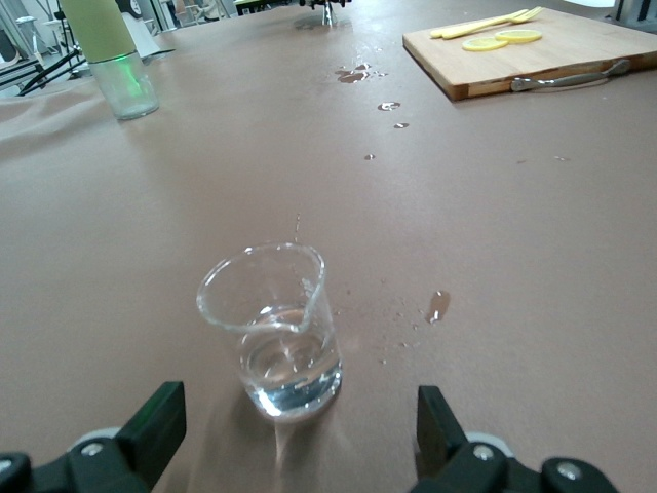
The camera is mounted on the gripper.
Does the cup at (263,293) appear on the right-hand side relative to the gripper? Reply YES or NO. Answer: NO.
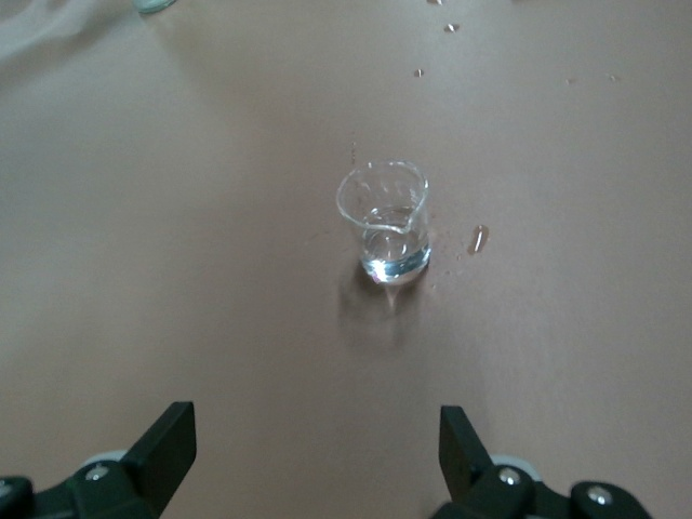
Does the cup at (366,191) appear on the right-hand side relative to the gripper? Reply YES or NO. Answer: YES.
